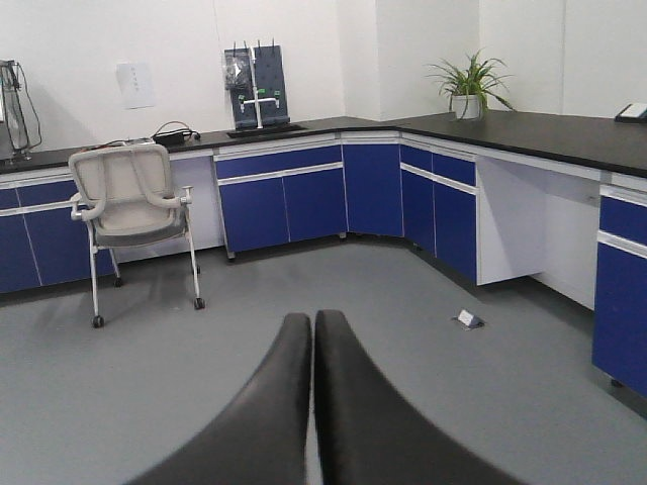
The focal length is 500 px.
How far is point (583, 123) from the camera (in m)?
2.11
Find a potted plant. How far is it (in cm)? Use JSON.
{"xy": [466, 86], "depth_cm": 271.1}
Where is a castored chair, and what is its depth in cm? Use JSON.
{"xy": [130, 197], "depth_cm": 230.8}
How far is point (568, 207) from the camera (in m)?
2.11
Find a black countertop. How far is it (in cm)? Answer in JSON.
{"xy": [545, 131], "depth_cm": 204.5}
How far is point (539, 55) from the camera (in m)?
2.59
